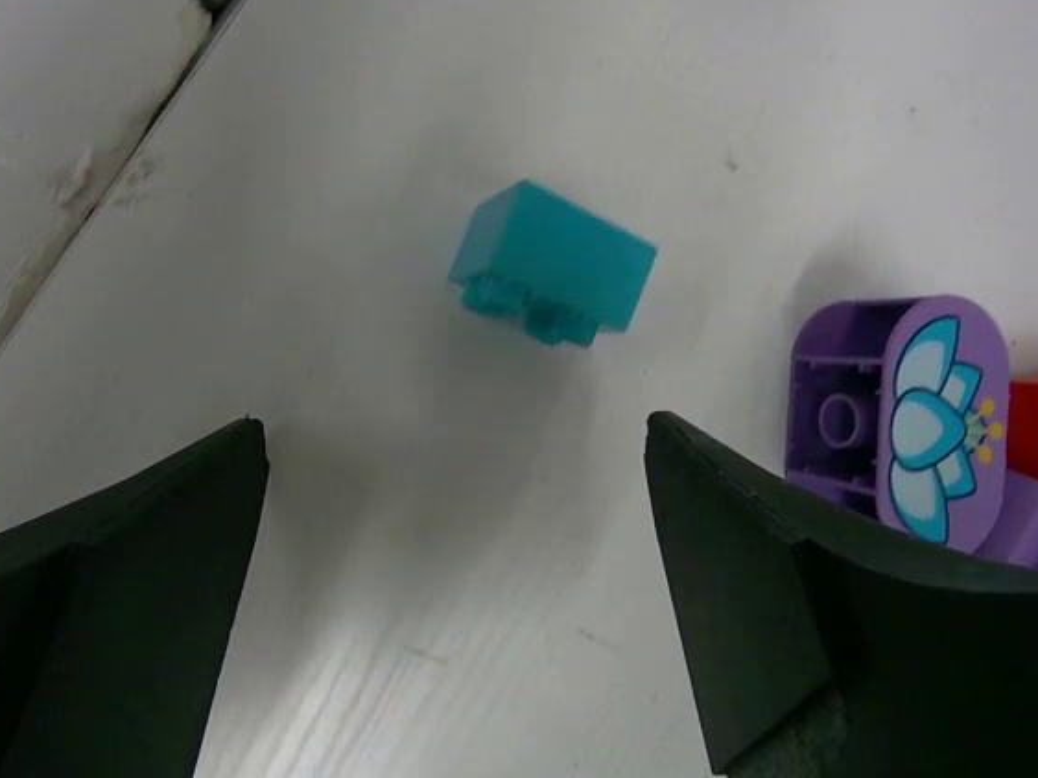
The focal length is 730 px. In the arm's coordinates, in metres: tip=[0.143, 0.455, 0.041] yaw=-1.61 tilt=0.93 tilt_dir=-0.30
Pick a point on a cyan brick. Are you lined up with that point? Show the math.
Cyan brick: pixel (552, 262)
Spot straight below the gripper: (434, 427)
Offset right in the image: about 0.016 m
Offset up in the image: about 0.034 m
Image right, in the arm's axes = (cos(yaw), sin(yaw)) = (cos(-1.61), sin(-1.61)) = (-0.039, -0.999)
Image up, in the arm's axes = (-sin(yaw), cos(yaw)) = (0.999, -0.039)
Move = offset right * image right + offset up * image up = 0.016 * (-0.039, -0.999) + 0.034 * (0.999, -0.039) = (0.033, -0.017) m
New position = tip + move = (0.143, 0.455) + (0.033, -0.017) = (0.176, 0.438) m
Distance to move = sqrt(0.033^2 + (-0.017)^2) = 0.037 m
Lined up (within 0.02 m)? 0.037 >= 0.02, so no
